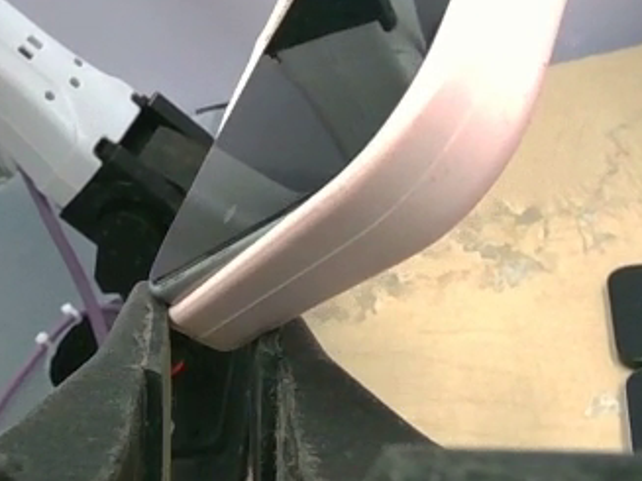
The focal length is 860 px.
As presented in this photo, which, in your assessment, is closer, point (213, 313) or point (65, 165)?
point (213, 313)

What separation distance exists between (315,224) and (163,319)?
0.123 ft

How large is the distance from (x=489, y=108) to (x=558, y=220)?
475 millimetres

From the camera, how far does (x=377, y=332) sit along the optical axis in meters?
0.505

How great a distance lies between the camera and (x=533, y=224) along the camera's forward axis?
540 mm

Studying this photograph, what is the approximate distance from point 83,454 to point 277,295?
0.038 meters

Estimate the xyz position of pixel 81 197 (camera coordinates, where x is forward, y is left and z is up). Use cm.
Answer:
(43.9, 12.7, 2.3)

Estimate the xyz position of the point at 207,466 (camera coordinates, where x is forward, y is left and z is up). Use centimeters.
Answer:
(46.0, 6.3, -12.2)

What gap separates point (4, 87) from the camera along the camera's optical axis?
41.4 centimetres

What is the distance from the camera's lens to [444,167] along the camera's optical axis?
84 millimetres

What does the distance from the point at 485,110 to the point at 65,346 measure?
521 millimetres

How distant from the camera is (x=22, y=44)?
0.421m

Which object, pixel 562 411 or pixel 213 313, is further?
pixel 562 411

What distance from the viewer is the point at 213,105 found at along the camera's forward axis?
0.777 meters

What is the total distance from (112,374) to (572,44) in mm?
666

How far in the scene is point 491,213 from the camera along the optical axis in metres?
0.561

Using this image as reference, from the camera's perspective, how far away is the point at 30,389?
1.774 ft

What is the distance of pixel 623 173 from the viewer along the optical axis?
0.555 m

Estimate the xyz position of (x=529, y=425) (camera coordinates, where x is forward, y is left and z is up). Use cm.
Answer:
(42.9, -9.9, -8.9)

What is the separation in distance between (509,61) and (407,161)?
13 mm
